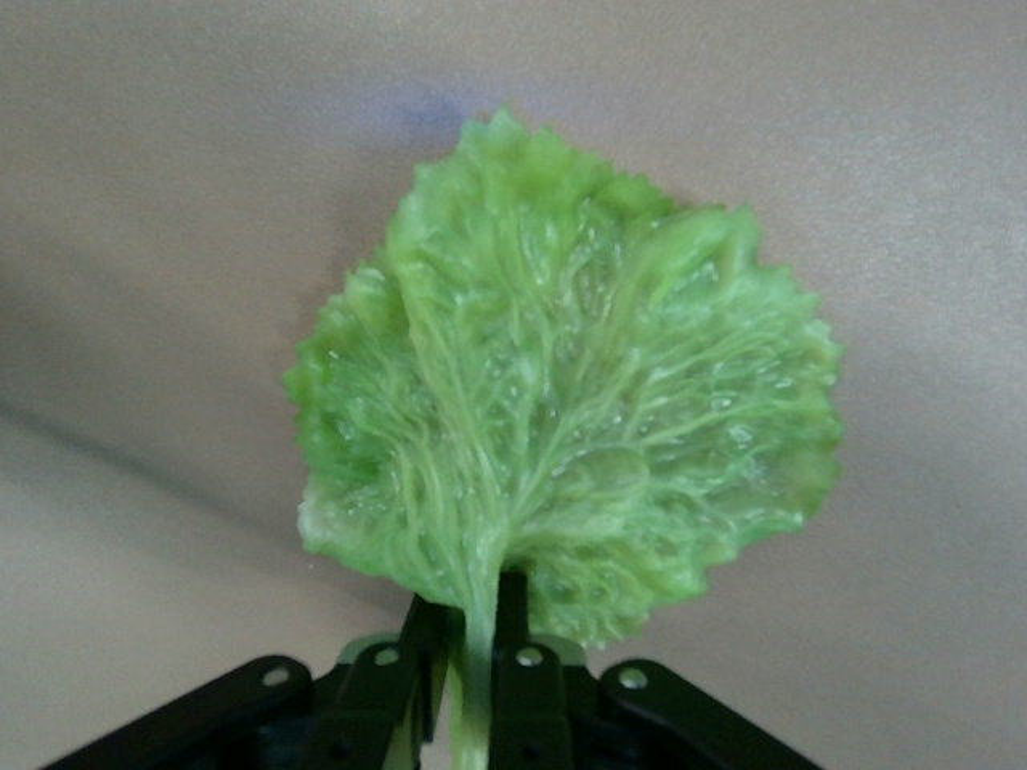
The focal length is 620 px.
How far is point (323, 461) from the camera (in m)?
0.14
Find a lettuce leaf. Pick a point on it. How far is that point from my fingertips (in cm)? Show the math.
Where the fingertips would meet: pixel (477, 613), depth ≈ 16.4 cm
Lettuce leaf: pixel (565, 385), depth ≈ 12.3 cm
Ahead = object depth − fingertip depth = 12.3 − 16.4 = -4.1 cm
Right of the fingertips ≈ 2.0 cm
Down from the fingertips ≈ -6.0 cm
Straight-line distance = √(ahead² + right² + down²) = √((-4.1)² + 2.0² + (-6.0)²) = 7.5 cm
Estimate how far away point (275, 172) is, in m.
0.13
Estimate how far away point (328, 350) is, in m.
0.13
